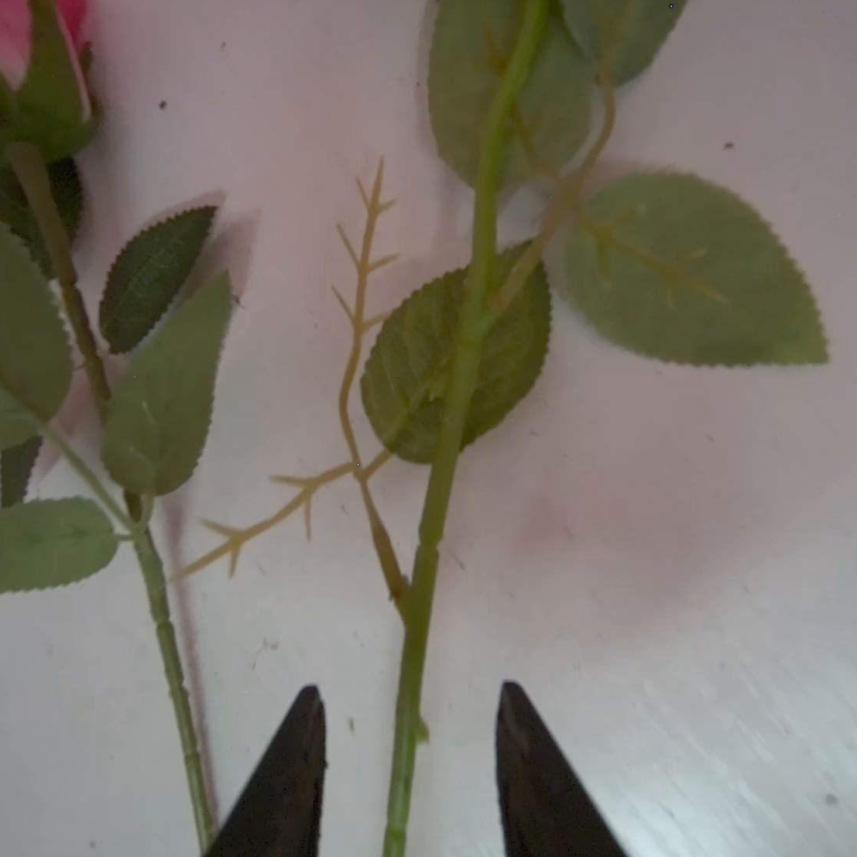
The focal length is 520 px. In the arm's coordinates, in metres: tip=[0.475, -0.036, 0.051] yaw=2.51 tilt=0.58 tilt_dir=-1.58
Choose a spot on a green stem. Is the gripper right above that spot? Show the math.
Green stem: pixel (431, 533)
Going straight down, the gripper lands at: (443, 638)
Offset right in the image ≈ -0.002 m
Offset up in the image ≈ 0.025 m
Image right, in the arm's axes = (cos(yaw), sin(yaw)) = (cos(2.51), sin(2.51)) = (-0.807, 0.590)
Image up, in the arm's axes = (-sin(yaw), cos(yaw)) = (-0.590, -0.807)
Move = offset right * image right + offset up * image up = -0.002 * (-0.807, 0.590) + 0.025 * (-0.590, -0.807) = (-0.013, -0.021) m
New position = tip + move = (0.475, -0.036) + (-0.013, -0.021) = (0.462, -0.057) m
Distance to move = sqrt((-0.013)^2 + (-0.021)^2) = 0.025 m
Lined up (within 0.02 m)? 0.025 >= 0.02, so no
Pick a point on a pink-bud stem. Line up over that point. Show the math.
Pink-bud stem: pixel (162, 597)
Going straight down, the gripper lands at: (443, 638)
Offset right in the image ≈ -0.080 m
Offset up in the image ≈ 0.002 m
Image right, in the arm's axes = (cos(yaw), sin(yaw)) = (cos(2.51), sin(2.51)) = (-0.807, 0.590)
Image up, in the arm's axes = (-sin(yaw), cos(yaw)) = (-0.590, -0.807)
Move = offset right * image right + offset up * image up = -0.080 * (-0.807, 0.590) + 0.002 * (-0.590, -0.807) = (0.063, -0.049) m
New position = tip + move = (0.475, -0.036) + (0.063, -0.049) = (0.538, -0.085) m
Distance to move = sqrt(0.063^2 + (-0.049)^2) = 0.080 m
Lined up before moving (within 0.02 m)? 0.080 >= 0.02, so no
